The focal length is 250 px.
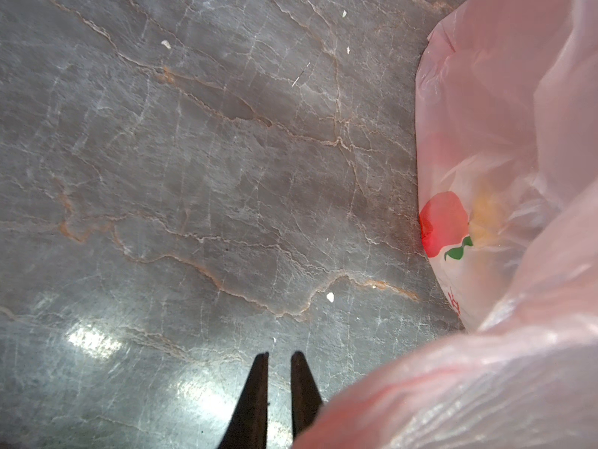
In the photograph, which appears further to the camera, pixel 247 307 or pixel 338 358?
pixel 338 358

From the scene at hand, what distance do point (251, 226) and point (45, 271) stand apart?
4.37 inches

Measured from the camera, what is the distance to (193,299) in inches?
5.81

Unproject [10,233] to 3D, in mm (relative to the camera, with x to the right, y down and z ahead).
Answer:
(-146, 4, 116)

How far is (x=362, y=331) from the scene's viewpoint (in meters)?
0.192

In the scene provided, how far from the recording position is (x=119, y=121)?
0.139 meters

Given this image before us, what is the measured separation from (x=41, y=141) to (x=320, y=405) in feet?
0.578

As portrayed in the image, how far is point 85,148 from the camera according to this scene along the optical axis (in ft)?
0.432

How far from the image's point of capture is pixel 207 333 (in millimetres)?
149

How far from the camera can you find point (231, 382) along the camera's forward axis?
152mm

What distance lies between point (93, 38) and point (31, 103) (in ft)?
0.160

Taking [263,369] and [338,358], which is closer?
[263,369]

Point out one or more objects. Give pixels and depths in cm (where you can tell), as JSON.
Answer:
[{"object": "printed fruit", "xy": [442, 223]}, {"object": "grey floor", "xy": [157, 194], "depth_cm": 14.4}]

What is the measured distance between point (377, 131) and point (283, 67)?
0.088 metres

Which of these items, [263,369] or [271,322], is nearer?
[263,369]

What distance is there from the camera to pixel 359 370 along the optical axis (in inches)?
7.42

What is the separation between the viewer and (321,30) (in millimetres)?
200

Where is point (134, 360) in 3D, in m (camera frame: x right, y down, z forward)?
(-0.091, 0.070, 0.133)
